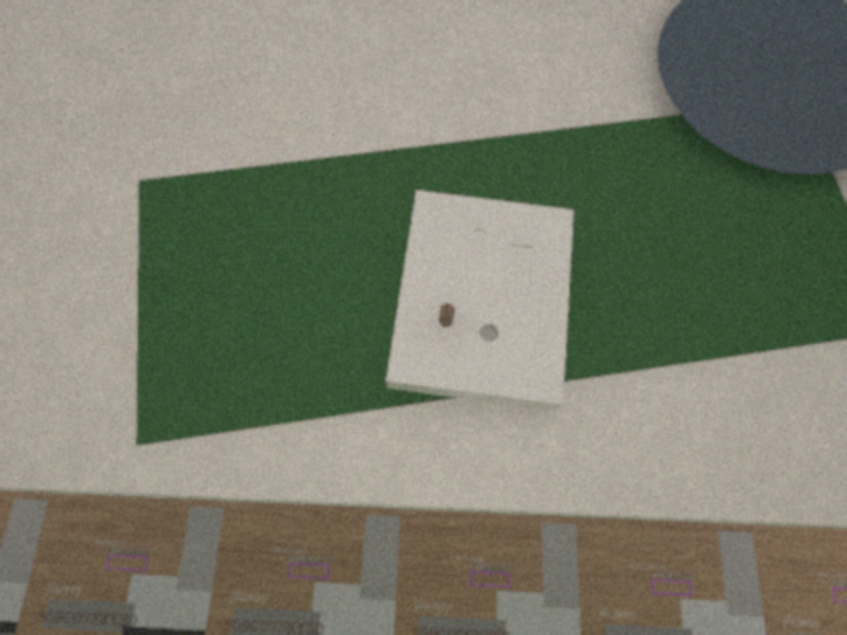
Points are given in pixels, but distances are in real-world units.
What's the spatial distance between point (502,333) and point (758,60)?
16 in.
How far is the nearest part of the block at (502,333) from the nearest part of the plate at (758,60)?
6 in.
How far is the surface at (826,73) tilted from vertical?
90°.
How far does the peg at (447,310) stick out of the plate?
1 in.
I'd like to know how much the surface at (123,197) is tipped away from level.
0°.
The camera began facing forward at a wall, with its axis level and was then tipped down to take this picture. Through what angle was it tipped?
71°.
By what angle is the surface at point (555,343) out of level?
0°.
